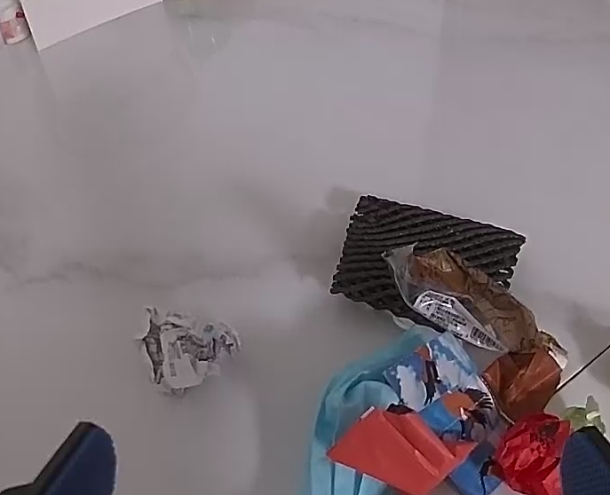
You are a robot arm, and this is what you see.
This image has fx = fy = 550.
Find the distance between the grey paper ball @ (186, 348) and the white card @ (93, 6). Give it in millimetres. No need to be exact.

551

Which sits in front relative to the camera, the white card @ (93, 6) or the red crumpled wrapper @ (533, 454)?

red crumpled wrapper

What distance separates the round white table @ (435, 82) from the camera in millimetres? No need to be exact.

555

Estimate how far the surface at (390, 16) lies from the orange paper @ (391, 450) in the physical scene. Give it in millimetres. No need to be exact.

554

